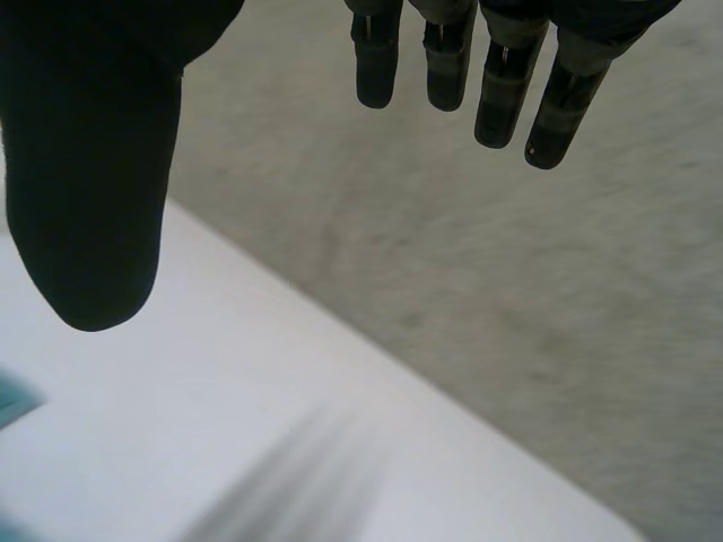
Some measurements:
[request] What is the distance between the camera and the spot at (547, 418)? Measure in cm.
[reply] 65.1cm
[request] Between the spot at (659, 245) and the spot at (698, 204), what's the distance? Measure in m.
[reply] 0.065m
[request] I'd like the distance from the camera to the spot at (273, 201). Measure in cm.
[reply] 75.8cm
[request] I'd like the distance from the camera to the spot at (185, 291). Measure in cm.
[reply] 58.3cm
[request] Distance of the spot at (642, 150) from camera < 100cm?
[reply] yes
